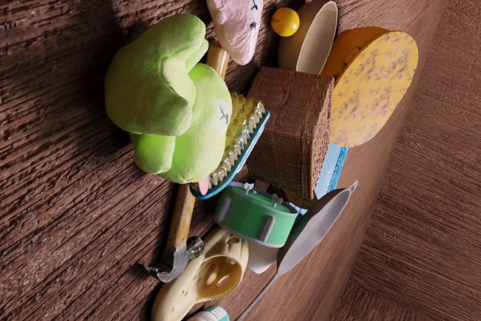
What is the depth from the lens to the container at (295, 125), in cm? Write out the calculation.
Edge pixels: (292, 70), (284, 190)
Real size across the line of sight ~ 18.3 cm
Apparent size = sqrt((292 - 284)**2 + (190 - 70)**2) = 120 px
Focal length ~ 570 px
Depth = focal length * real size / apparent size = 570 * 18.3 / 120 = 86.9 cm
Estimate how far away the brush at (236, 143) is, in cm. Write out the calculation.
Edge pixels: (253, 98), (207, 198)
Real size across the line of sight ~ 13.2 cm
Apparent size = sqrt((253 - 207)**2 + (198 - 98)**2) = 110 px
Depth = focal length * real size / apparent size = 570 * 13.2 / 110 = 68.4 cm
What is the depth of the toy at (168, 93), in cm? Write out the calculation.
Edge pixels: (176, 14), (176, 183)
Real size across the line of sight ~ 16.2 cm
Apparent size = 183 - 14 = 169 px
Depth = focal length * real size / apparent size = 570 * 16.2 / 169 = 54.6 cm
